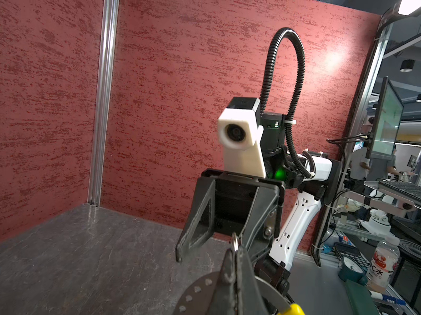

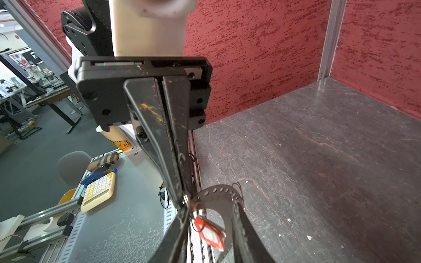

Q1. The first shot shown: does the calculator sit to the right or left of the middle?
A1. right

